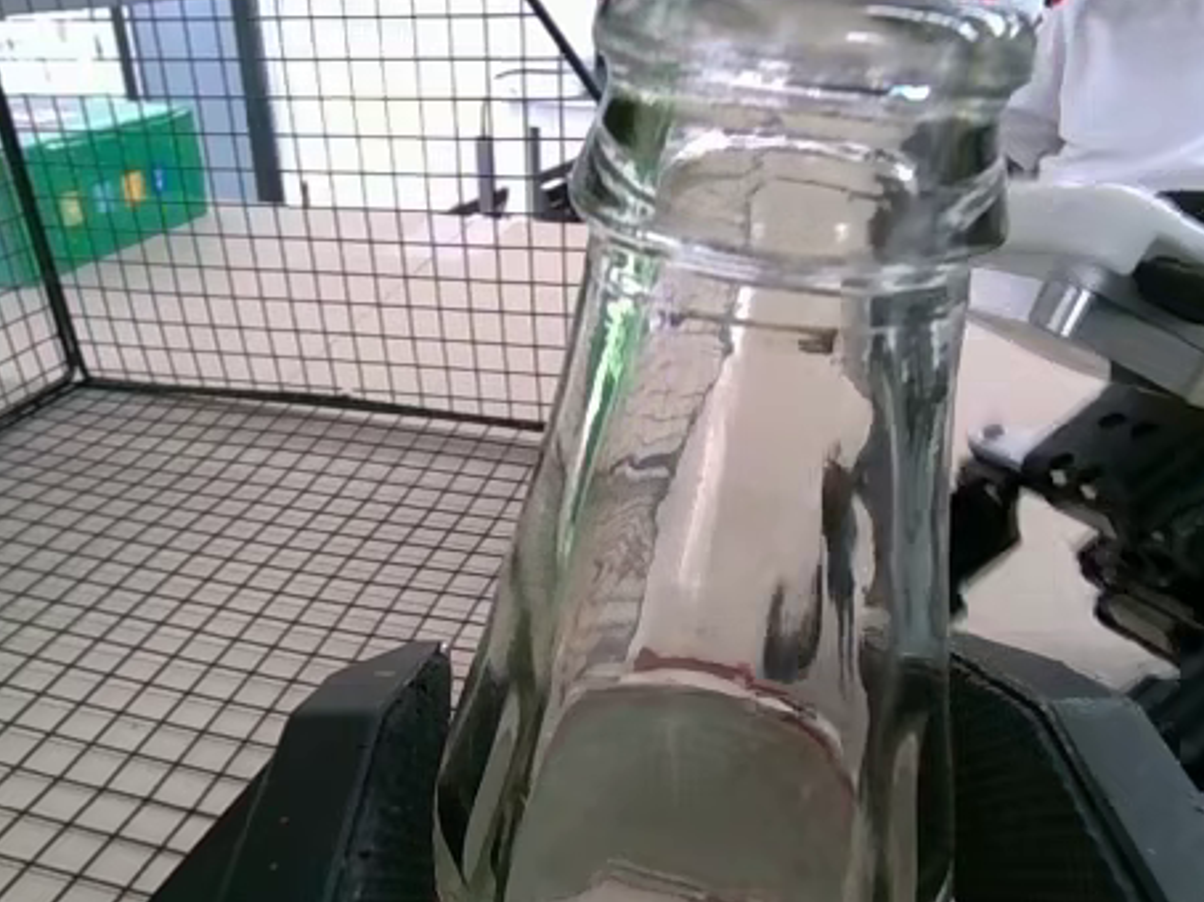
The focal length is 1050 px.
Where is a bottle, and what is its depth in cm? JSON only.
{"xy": [807, 330], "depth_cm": 7.8}
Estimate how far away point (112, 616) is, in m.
0.309
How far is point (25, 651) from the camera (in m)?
0.294
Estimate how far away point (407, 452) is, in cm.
40.3
